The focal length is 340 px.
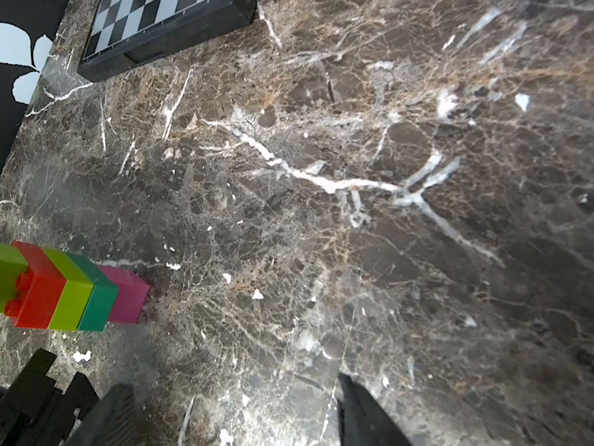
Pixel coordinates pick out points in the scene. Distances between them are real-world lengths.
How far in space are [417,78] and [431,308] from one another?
0.115 m

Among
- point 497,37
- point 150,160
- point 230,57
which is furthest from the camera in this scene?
point 150,160

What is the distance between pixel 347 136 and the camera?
21.5 cm

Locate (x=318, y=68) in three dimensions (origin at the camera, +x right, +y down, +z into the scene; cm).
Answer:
(1.3, -9.9, 23.8)

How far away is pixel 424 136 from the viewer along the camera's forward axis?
0.636 ft

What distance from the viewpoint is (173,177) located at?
0.289 metres

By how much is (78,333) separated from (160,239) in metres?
0.132

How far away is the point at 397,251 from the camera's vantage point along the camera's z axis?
0.612 ft

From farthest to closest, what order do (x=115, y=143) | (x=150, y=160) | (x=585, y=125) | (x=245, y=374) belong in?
(x=115, y=143) → (x=150, y=160) → (x=245, y=374) → (x=585, y=125)

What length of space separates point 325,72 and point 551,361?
0.595 ft

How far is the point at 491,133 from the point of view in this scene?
0.589 ft

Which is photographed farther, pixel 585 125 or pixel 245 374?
pixel 245 374

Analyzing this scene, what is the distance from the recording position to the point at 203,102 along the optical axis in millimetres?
293

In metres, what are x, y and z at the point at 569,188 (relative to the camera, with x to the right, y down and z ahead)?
(0.107, -0.014, 0.162)

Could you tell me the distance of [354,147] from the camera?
0.212 m

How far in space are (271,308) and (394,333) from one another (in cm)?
7.0

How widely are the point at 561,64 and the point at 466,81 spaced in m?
0.035

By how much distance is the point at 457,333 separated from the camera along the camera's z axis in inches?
6.59

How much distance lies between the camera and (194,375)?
0.228 metres

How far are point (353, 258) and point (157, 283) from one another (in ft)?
0.533

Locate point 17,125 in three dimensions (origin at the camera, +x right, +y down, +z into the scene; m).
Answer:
(-0.558, -0.181, 0.584)

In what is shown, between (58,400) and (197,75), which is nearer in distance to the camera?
(58,400)

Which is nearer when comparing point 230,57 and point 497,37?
point 497,37
